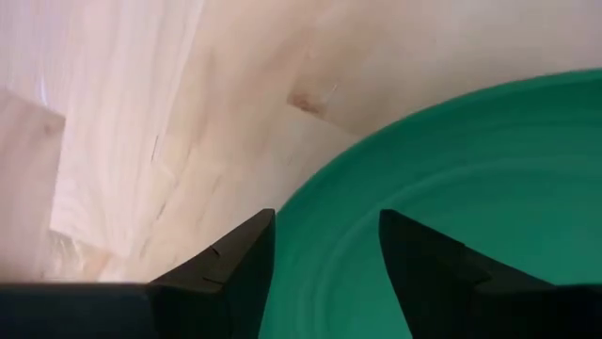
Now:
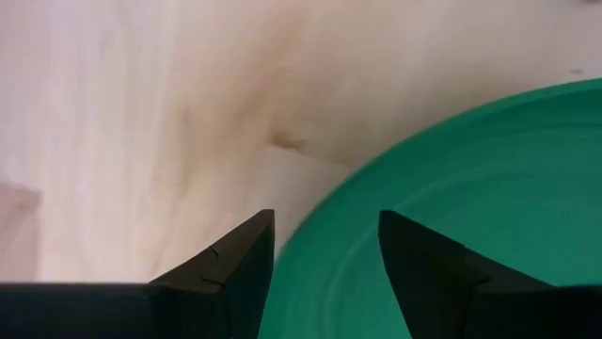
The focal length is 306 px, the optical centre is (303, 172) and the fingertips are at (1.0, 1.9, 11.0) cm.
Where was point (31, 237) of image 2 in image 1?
[52, 161]
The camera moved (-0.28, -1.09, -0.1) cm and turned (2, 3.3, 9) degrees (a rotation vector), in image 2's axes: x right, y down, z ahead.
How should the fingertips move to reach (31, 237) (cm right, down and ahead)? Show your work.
Same point in image 1: (52, 161)
Lens distortion: small
With the camera's turn undone = (52, 161) rotated by (-2, -3.3, -9) degrees = (23, 214)
Disparity in y = 214 - 237 = -23 px
Pixels from centre = 214 - 172 = 42 px
Depth = (focal length × move down - pixels from centre × move ahead) / disparity = (306 × (-1.09) - 42 × (-0.1)) / (-23) = (-333.54 - (-4.2)) / (-23) = -329.34 / (-23) = 14.3 cm
Right of the camera ≈ -12.9 cm
Down from the camera ≈ 3.1 cm
From the fingertips = (right, down, depth) - fingertips = (-12.9, 3.1, 14.3) - (1.0, 1.9, 11.0) = (-13.9, 1.2, 3.3) cm
Is that point where the fingertips would close? no
